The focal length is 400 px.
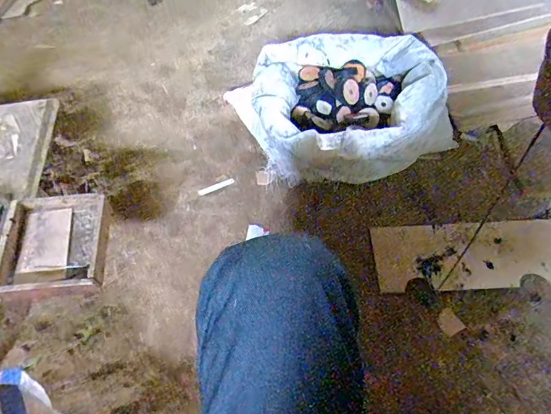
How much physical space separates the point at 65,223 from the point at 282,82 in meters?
0.480

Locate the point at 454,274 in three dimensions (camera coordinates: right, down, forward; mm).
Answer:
(318, 120, 706)

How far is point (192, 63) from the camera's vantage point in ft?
3.400

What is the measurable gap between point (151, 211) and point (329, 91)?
1.445 feet

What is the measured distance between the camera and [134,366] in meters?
0.647

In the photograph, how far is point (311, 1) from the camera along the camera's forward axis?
4.241 ft

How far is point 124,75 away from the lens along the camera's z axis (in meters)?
1.032

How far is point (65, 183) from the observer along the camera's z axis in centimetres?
86.9

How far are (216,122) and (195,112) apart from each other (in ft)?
0.188

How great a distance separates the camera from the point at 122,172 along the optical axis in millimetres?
868

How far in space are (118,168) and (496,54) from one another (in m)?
0.832

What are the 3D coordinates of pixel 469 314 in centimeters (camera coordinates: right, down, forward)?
(33.1, 18.3, 67.9)

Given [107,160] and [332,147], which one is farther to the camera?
[107,160]

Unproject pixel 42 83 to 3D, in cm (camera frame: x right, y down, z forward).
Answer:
(-61.6, -32.7, 106.3)

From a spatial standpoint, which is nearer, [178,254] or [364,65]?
[178,254]

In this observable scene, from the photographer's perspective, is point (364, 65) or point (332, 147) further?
point (364, 65)

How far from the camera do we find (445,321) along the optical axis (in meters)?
0.679

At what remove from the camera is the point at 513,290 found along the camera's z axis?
0.687 meters

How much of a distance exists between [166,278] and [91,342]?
16.0 centimetres

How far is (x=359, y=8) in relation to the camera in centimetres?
117.9

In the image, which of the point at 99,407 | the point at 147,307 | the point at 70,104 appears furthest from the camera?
the point at 70,104

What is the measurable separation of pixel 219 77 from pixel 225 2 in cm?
40.5

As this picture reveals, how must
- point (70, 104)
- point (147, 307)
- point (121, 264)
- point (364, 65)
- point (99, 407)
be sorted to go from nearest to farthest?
point (99, 407), point (147, 307), point (121, 264), point (364, 65), point (70, 104)
